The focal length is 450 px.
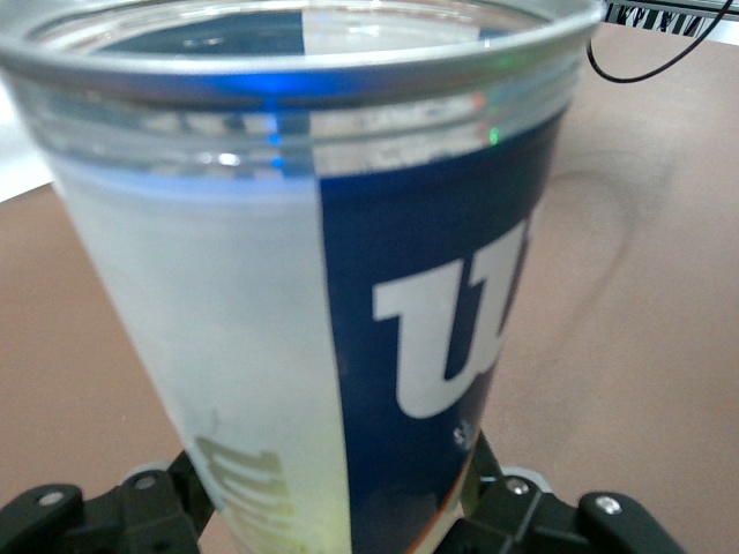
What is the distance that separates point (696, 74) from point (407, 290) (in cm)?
85.0

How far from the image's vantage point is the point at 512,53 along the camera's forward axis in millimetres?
169

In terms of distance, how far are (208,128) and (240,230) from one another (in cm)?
2.2

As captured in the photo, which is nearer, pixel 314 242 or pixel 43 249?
pixel 314 242

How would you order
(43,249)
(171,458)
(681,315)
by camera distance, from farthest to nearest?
(43,249) → (681,315) → (171,458)

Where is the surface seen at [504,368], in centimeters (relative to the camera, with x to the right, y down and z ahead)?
(8.0, 5.3, 27.2)

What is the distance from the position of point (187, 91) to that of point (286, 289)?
4.2cm

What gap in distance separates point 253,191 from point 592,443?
0.763 feet

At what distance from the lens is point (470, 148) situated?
125 mm

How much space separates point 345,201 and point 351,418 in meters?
0.046

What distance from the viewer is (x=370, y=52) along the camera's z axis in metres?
0.167

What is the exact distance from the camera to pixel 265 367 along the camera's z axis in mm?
89

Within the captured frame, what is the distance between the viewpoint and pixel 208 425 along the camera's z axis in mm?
103

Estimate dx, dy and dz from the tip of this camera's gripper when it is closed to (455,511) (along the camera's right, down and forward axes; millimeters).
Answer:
(39, 18, -10)

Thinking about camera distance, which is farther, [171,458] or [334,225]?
[171,458]

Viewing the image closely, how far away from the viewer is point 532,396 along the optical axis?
10.14 inches

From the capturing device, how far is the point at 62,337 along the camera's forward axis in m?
0.279

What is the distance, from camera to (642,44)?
814 millimetres

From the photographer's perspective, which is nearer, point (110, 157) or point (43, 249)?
point (110, 157)

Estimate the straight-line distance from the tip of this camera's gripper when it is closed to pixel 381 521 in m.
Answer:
0.050

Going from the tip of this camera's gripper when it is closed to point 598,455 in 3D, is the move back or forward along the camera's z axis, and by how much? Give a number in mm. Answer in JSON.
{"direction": "forward", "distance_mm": 67}

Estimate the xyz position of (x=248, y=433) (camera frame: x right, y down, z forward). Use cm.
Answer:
(-2.7, 3.3, 9.8)

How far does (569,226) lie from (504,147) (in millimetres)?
241

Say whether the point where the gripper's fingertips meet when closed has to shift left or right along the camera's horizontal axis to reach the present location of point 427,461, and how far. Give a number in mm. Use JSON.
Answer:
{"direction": "right", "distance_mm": 24}

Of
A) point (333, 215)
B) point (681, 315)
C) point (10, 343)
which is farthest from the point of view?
point (681, 315)

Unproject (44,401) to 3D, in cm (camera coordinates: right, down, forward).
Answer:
(-18.2, 6.6, 24.6)

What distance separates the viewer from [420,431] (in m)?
0.107
